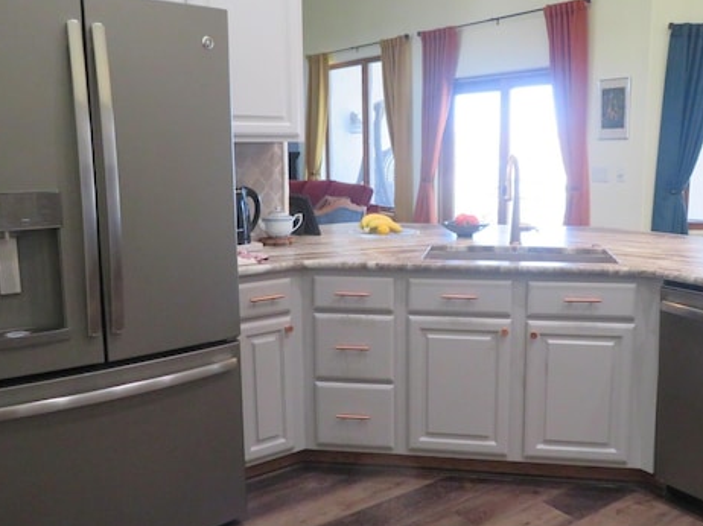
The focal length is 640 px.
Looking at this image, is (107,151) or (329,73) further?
(329,73)

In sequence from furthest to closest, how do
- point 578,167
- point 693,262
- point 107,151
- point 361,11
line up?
1. point 361,11
2. point 578,167
3. point 693,262
4. point 107,151

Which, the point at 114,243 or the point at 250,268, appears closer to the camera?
the point at 114,243

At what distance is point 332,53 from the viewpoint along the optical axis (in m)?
7.91

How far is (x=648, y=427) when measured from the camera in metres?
2.35

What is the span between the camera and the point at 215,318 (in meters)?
2.13

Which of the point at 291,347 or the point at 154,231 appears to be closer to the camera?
the point at 154,231

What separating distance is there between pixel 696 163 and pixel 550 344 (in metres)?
3.42

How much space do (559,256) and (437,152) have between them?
4.06m

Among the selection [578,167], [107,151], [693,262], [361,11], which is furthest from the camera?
[361,11]

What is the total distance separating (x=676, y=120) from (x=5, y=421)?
483 centimetres

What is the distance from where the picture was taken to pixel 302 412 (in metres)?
2.66

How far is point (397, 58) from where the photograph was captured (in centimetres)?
688

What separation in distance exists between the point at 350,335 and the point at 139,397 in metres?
0.86

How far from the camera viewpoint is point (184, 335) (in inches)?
81.8

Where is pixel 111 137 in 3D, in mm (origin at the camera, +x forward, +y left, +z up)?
(1846, 671, 354)

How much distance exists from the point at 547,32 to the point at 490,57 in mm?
665

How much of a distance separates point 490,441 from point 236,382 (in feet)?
3.42

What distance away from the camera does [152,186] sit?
1955 millimetres

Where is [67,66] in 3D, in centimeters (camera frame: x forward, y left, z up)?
(179, 77, 54)

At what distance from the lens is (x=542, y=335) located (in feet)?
7.90

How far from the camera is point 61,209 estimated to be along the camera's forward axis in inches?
71.6

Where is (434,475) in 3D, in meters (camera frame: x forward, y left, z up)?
(2.63, -0.34, -0.88)
